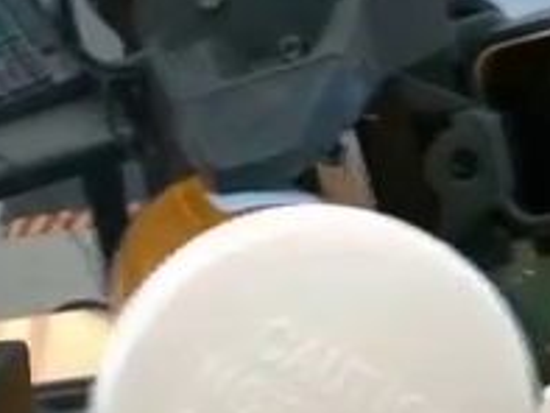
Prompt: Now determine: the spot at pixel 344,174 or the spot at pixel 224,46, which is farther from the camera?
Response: the spot at pixel 344,174

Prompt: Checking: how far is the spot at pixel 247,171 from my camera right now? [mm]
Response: 139 millimeters

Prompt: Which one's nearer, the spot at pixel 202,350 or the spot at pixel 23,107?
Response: the spot at pixel 202,350

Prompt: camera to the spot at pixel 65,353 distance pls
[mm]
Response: 843 millimeters

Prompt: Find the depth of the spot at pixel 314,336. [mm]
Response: 90 millimeters

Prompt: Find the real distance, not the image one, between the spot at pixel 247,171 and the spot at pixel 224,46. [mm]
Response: 57 millimeters

